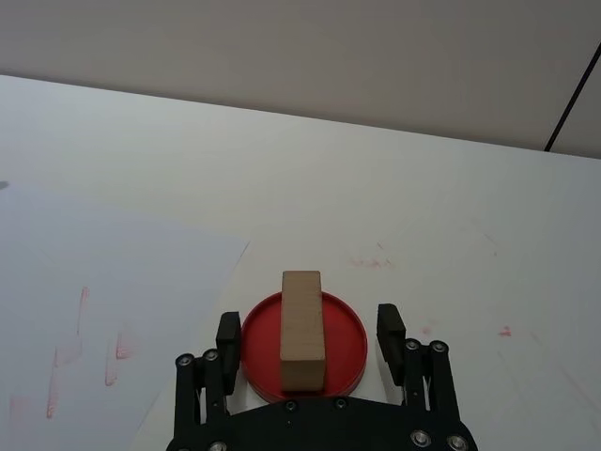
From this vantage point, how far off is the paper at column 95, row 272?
Somewhere near 9 in.
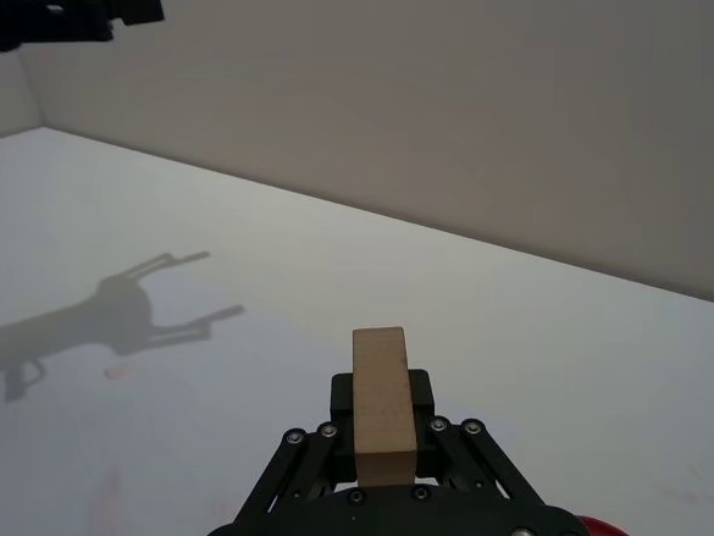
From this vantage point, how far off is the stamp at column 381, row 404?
Somewhere near 6 in.
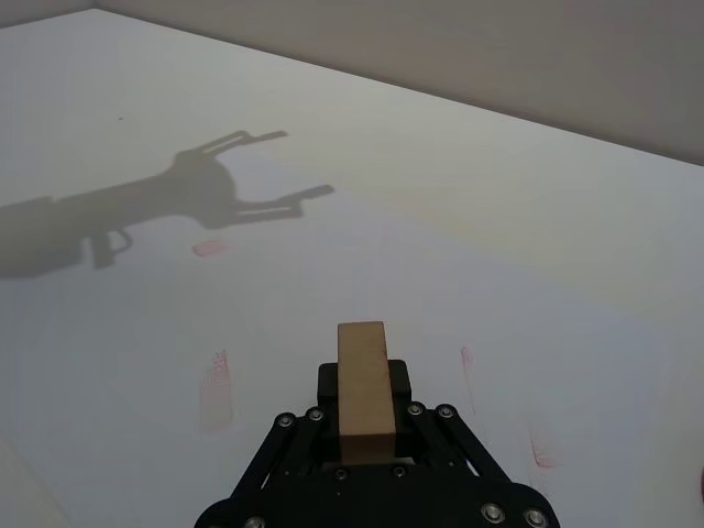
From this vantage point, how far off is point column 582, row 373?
Somewhere near 7 in.
